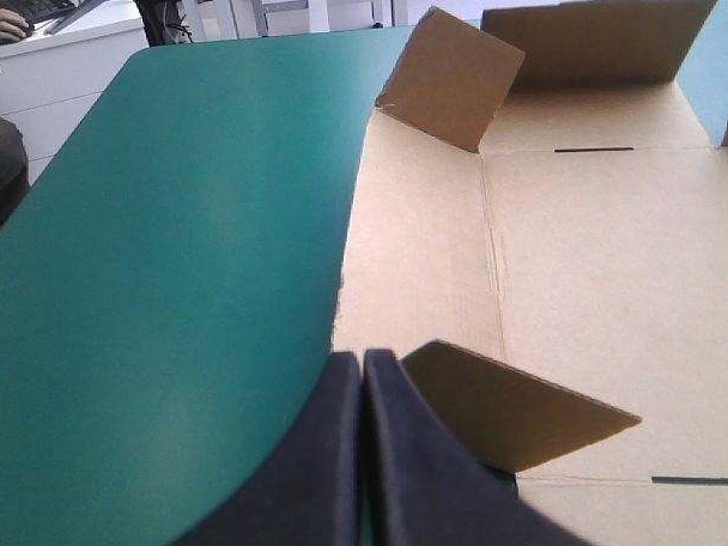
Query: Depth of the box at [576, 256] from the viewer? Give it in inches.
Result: 15.2 inches
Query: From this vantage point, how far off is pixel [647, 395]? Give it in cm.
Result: 30.7 centimeters
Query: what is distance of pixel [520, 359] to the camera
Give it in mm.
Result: 328 millimeters
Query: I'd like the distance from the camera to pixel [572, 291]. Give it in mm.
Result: 363 millimeters
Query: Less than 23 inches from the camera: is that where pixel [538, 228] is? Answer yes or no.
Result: Yes
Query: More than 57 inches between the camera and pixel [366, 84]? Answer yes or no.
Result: No
